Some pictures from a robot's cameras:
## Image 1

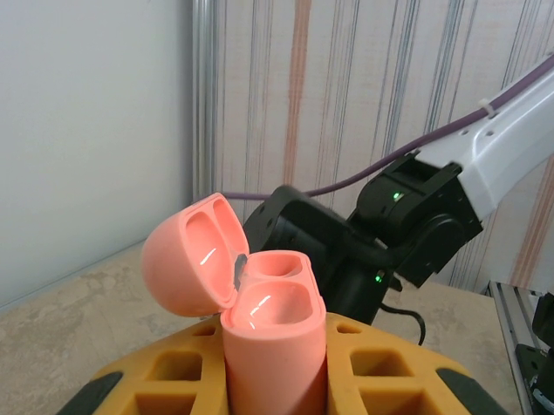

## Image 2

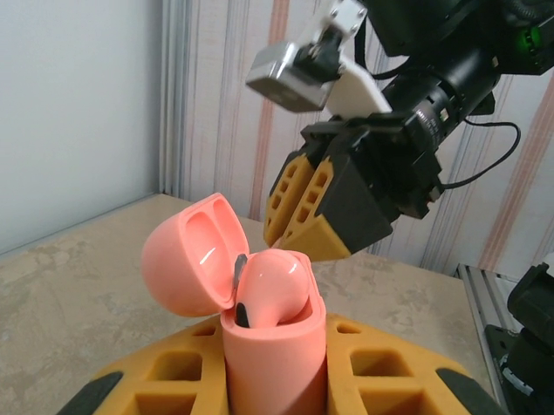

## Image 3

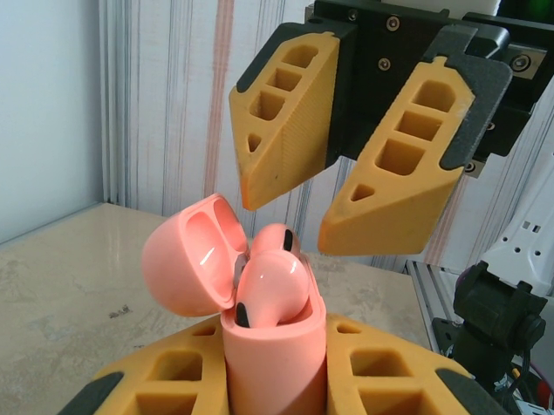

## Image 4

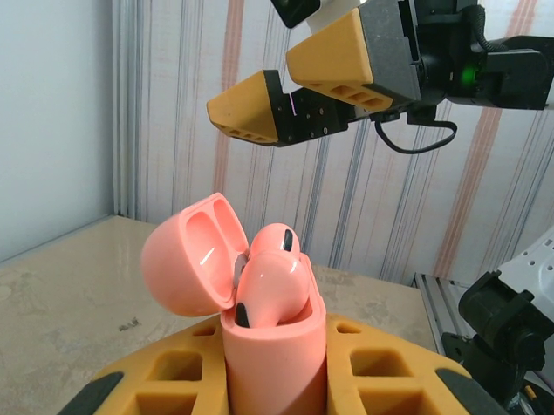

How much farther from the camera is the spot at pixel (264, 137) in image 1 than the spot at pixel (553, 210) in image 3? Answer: 478 mm
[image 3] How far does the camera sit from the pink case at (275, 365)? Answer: 60 mm
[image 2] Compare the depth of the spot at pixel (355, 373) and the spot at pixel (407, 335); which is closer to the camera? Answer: The spot at pixel (355, 373)
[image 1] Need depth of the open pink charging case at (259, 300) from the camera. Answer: 71 mm
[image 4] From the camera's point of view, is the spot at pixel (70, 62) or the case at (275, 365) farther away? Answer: The spot at pixel (70, 62)
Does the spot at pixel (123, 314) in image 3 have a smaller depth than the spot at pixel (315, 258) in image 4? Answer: Yes
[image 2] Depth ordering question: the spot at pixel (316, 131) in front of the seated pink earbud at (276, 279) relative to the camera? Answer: No
